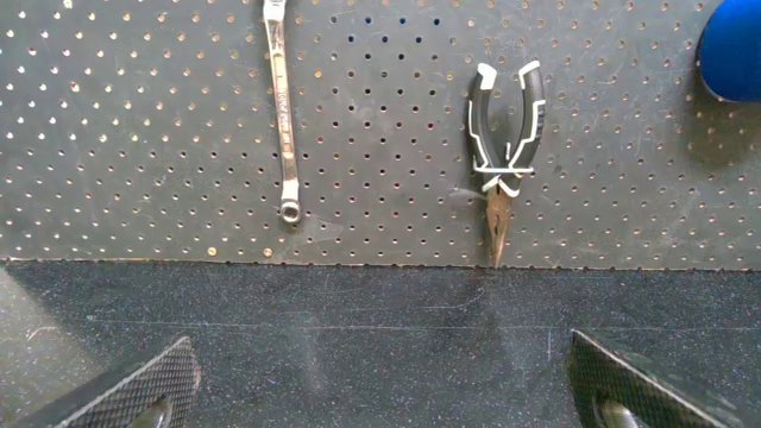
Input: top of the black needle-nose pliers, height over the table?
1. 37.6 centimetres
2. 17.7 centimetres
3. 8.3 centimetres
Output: 2.
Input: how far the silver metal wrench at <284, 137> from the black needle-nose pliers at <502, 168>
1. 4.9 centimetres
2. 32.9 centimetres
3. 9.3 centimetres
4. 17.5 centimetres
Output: 4.
